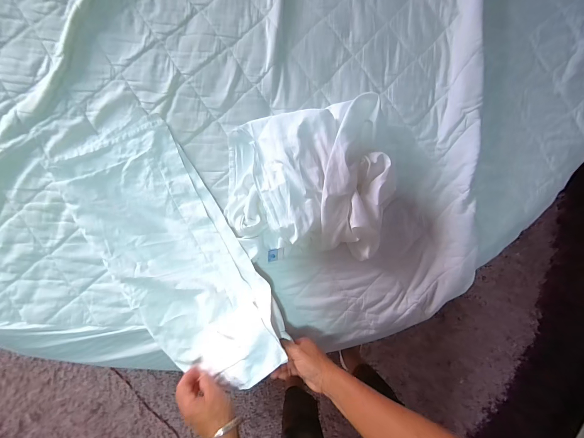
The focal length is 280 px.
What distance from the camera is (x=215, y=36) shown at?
57.9cm

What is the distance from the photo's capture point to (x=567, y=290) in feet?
3.682

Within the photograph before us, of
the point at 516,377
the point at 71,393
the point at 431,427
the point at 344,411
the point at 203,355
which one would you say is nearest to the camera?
the point at 431,427

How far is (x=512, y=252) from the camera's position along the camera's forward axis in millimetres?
1145

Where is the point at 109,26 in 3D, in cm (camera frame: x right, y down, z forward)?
(-35.9, -37.7, 55.5)

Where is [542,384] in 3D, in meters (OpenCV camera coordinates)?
(0.939, 0.620, 1.052)

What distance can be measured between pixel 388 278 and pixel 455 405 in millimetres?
864

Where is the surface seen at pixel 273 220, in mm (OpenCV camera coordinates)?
(-36, 4, 546)

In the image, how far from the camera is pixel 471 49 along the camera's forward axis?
1.954 feet

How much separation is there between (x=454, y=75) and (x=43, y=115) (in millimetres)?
834

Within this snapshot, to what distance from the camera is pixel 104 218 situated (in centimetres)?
52.3

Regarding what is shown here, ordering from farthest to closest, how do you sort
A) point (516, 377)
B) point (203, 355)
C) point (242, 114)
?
1. point (516, 377)
2. point (242, 114)
3. point (203, 355)

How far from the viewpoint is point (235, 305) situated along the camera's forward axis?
53.3 centimetres

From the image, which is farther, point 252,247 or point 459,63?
point 459,63

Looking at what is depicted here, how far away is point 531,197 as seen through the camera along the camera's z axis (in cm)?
62.6

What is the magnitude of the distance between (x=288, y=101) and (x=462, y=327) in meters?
1.083

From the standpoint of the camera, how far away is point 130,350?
0.560 meters

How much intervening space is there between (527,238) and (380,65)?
3.262 feet

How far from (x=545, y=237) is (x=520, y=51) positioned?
88.2cm

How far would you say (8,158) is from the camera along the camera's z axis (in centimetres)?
52.1

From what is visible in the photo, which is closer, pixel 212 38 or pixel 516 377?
pixel 212 38

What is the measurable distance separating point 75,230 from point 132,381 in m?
0.758

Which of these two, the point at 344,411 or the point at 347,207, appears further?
the point at 347,207
